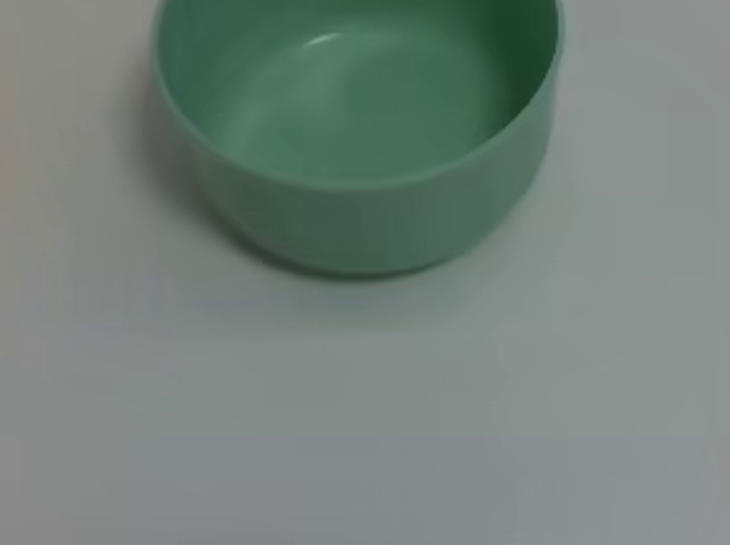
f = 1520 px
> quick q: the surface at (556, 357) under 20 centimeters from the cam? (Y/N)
N
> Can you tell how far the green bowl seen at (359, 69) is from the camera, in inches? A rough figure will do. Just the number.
18
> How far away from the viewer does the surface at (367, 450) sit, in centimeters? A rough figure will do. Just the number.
38
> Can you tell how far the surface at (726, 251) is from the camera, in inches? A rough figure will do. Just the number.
16
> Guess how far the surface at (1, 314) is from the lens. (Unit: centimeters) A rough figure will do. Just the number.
42
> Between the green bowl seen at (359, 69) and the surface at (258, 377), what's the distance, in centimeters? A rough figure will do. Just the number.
11
